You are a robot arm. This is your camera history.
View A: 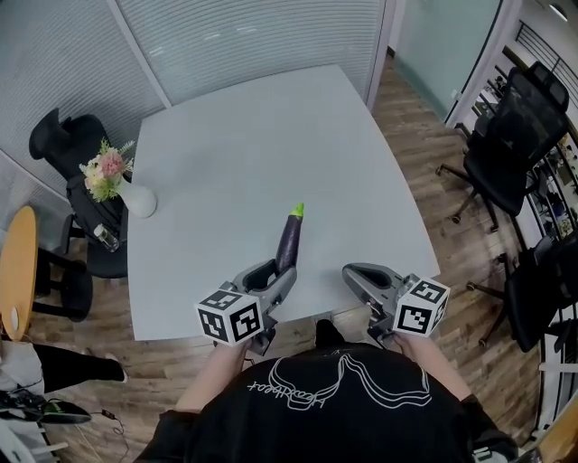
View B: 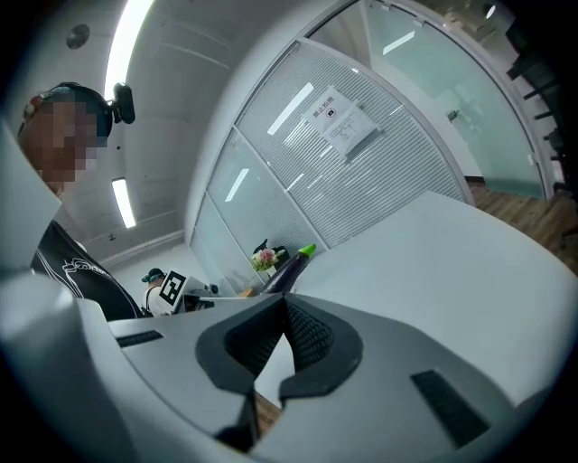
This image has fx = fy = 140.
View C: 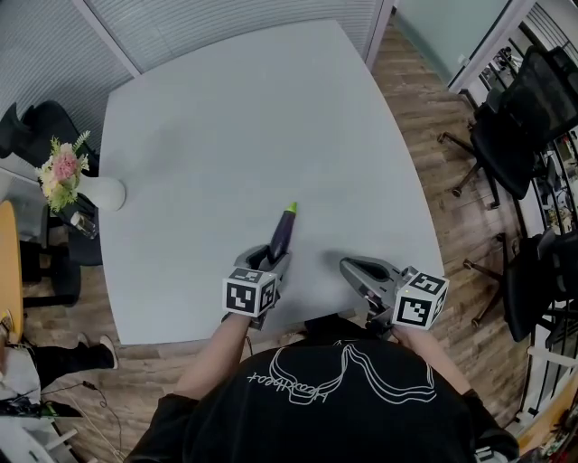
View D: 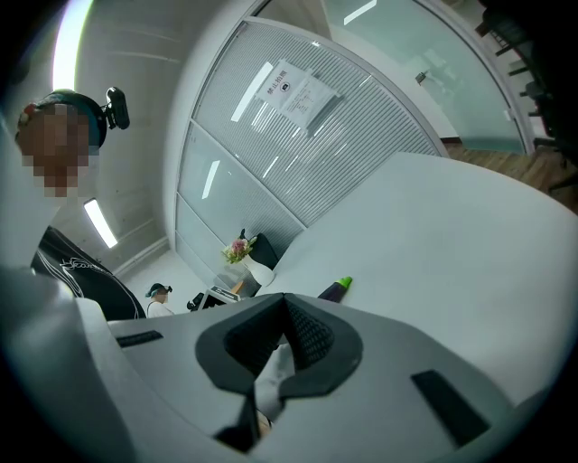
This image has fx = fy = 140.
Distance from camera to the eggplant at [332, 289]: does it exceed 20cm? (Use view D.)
Yep.

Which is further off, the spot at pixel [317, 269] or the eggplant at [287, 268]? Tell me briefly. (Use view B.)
The spot at pixel [317, 269] is the farther one.

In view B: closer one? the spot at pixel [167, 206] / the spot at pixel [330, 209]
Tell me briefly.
The spot at pixel [330, 209] is closest.

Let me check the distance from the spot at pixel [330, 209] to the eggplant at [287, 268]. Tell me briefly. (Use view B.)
~93.6cm

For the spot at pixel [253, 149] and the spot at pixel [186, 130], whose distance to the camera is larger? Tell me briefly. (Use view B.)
It would be the spot at pixel [186, 130].

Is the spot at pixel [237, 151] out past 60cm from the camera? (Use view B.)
Yep.

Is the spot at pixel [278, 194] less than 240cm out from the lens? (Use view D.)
Yep.

